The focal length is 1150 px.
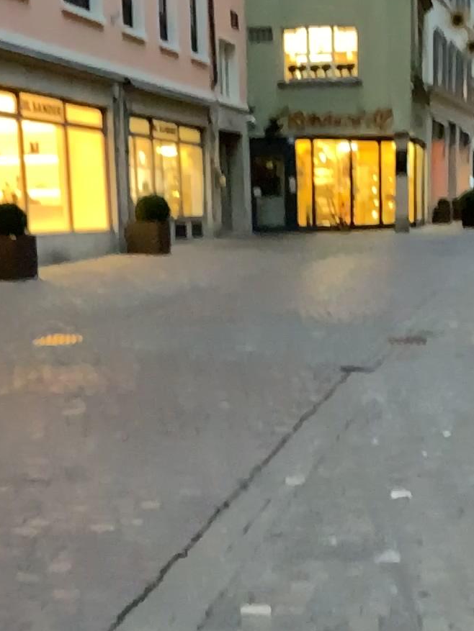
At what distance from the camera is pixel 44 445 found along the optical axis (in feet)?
16.1

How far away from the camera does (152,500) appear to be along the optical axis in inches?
172

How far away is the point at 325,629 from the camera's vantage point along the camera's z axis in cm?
316

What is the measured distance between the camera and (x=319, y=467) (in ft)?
15.3

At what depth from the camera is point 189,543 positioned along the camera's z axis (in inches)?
155

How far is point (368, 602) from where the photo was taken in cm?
334
